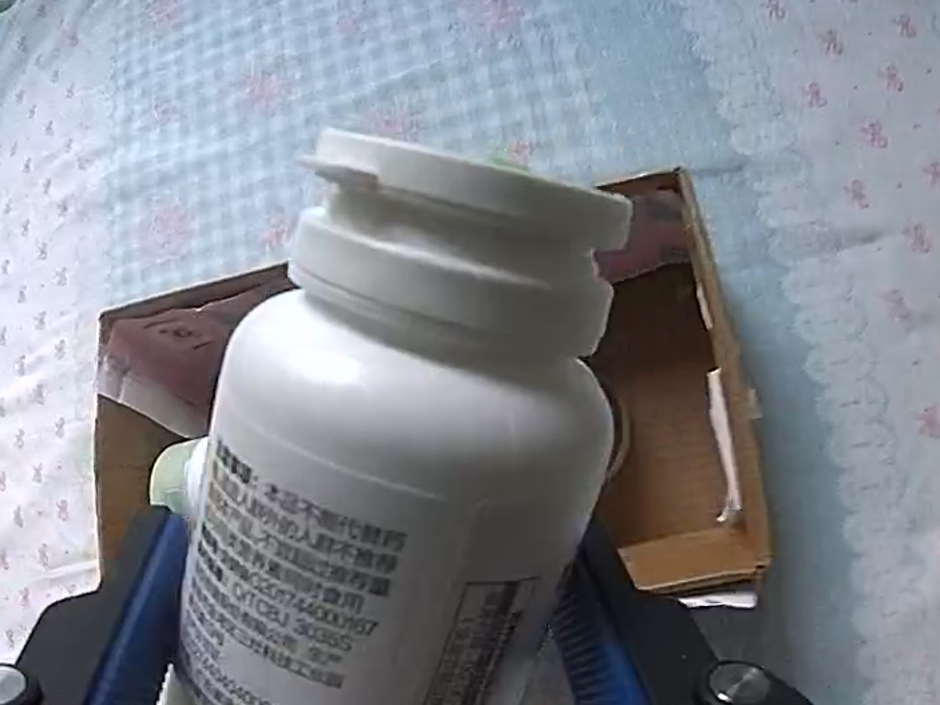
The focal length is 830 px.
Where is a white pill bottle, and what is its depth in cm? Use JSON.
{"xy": [405, 451], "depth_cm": 7.5}
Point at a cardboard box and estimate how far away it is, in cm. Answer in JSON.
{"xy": [679, 505], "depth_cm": 36.9}
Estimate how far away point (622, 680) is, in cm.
7.7
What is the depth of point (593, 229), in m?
0.077
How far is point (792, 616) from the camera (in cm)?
33.3
